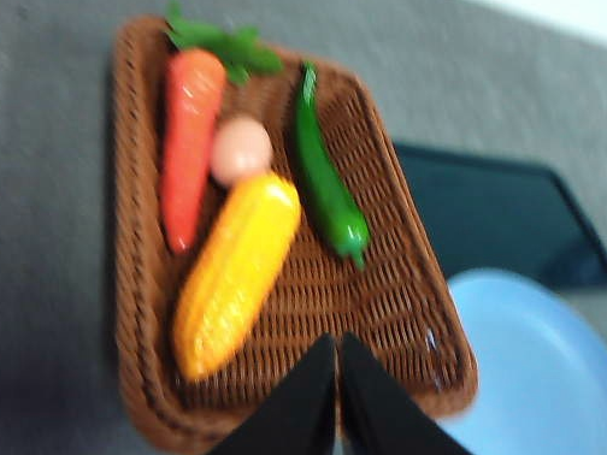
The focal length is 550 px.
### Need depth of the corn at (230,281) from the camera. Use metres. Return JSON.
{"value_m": 0.293}

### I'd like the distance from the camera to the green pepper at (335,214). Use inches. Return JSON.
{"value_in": 14.9}

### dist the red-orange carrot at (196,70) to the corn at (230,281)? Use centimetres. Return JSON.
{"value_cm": 15.2}

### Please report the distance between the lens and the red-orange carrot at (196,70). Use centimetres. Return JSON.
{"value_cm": 36.2}

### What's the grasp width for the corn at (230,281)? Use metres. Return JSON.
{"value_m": 0.043}

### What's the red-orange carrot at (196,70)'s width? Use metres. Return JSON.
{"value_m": 0.029}

